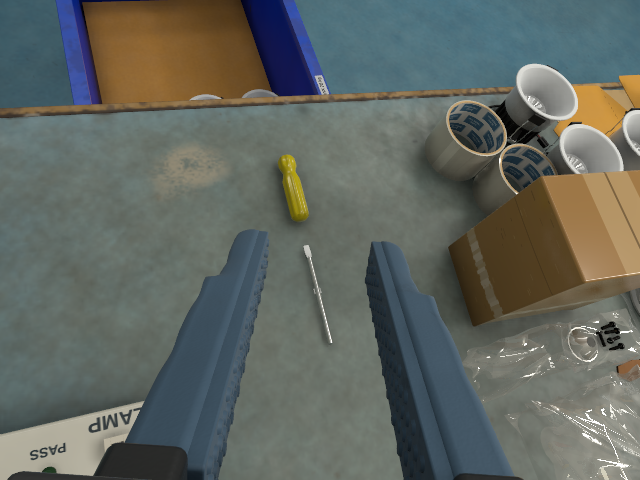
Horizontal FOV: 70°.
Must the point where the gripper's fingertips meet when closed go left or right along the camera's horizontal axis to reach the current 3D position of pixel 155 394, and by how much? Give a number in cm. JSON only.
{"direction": "left", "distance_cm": 3.0}

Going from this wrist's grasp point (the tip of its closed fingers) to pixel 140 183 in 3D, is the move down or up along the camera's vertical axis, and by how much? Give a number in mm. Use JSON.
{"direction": "up", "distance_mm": 67}

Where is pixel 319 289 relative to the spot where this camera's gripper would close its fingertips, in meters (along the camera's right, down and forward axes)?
(0.000, 0.047, 0.319)

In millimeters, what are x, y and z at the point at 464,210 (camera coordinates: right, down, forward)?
(184, -38, 581)

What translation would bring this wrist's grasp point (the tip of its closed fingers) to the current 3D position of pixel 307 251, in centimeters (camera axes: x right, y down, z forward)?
(-1.3, 0.7, 33.4)

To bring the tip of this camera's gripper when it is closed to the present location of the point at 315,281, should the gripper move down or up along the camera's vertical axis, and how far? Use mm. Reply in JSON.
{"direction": "down", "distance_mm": 38}

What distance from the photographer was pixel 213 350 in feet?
0.32

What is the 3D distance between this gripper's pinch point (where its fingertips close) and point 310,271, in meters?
0.33

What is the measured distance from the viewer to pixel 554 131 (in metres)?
0.68

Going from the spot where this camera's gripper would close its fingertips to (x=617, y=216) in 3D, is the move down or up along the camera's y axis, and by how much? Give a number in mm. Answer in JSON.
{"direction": "up", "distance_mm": 27}

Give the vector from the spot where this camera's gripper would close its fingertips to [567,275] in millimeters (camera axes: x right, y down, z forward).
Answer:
(209, 24, 215)

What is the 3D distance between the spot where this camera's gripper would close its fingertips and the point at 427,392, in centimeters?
8.2

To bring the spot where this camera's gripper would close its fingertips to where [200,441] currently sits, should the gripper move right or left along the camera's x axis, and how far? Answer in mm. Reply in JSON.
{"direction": "left", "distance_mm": 19}

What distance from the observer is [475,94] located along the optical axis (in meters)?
0.67

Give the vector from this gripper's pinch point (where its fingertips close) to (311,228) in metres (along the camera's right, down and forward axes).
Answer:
(-0.009, -0.019, 0.350)

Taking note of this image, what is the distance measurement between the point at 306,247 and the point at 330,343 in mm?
108

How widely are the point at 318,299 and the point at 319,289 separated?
11mm

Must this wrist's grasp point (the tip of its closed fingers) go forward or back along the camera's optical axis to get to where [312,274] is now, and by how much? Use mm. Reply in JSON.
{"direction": "forward", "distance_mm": 323}

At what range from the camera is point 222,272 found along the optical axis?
13.2cm
